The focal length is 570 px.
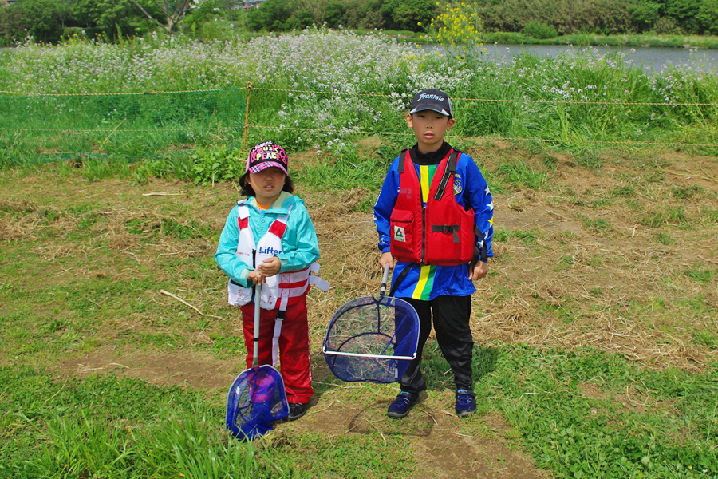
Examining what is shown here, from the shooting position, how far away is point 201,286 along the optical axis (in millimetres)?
5008

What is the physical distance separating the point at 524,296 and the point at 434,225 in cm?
201

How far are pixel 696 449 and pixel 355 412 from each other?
1751mm

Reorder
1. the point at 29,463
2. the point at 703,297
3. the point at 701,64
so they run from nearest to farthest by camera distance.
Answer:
the point at 29,463 → the point at 703,297 → the point at 701,64

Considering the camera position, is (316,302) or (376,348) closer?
(376,348)

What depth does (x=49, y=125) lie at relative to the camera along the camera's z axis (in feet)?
29.9

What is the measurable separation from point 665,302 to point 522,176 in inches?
126

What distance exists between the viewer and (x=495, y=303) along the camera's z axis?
4570 mm

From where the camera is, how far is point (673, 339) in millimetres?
3895

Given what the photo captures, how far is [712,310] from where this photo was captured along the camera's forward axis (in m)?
4.32

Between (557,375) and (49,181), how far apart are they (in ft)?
23.1

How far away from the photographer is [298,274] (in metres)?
3.04

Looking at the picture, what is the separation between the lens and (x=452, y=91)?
9109 millimetres

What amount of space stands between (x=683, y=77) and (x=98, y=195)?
917cm

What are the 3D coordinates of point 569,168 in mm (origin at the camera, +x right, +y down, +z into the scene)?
(2789, -947, 7621)

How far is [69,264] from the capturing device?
5461 millimetres

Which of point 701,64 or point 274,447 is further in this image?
point 701,64

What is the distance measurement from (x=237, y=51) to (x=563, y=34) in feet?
45.7

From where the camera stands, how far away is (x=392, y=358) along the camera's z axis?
2686 millimetres

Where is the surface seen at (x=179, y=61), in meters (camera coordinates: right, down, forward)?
(-3.61, -3.56, 11.53)

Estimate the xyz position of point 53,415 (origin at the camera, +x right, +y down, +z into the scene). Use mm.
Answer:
(-1651, 952, 3107)

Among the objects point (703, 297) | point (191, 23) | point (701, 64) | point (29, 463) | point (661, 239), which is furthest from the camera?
point (191, 23)

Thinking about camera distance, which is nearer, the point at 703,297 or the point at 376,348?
the point at 376,348
